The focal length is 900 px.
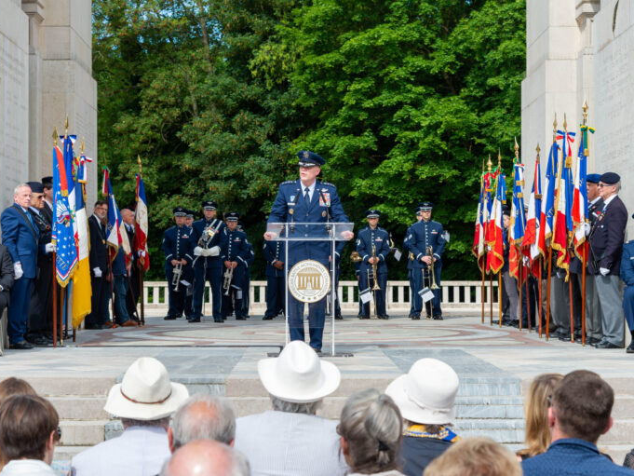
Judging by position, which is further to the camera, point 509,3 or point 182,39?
point 182,39

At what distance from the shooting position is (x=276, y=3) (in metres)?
31.6

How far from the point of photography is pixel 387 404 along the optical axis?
311cm

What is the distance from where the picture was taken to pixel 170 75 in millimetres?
31466

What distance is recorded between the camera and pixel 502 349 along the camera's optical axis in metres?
10.8

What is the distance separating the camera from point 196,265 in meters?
18.1

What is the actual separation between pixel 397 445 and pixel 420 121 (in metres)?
24.9

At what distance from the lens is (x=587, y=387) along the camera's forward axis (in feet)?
10.5

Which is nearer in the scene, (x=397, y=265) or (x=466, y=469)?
(x=466, y=469)

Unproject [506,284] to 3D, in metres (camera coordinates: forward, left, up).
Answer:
(16.58, -3.51, -0.86)

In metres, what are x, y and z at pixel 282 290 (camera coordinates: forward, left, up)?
(19.53, 0.75, -1.14)

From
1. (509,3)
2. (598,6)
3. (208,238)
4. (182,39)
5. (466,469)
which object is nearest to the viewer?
(466,469)

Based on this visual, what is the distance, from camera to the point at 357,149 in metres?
28.8

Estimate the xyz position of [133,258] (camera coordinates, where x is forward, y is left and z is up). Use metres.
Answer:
(16.77, 3.43, -0.38)

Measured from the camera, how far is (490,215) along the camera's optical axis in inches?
659

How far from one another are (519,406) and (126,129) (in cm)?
2617

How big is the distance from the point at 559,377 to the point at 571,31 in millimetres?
12863

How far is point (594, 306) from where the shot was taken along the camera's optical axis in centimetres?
1165

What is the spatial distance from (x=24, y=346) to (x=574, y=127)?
9.55 metres

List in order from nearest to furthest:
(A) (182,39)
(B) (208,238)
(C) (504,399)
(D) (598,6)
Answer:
(C) (504,399) < (D) (598,6) < (B) (208,238) < (A) (182,39)

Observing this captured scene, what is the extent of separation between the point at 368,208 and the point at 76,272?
1856cm

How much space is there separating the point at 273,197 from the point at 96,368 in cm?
2326

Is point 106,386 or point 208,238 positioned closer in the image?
point 106,386
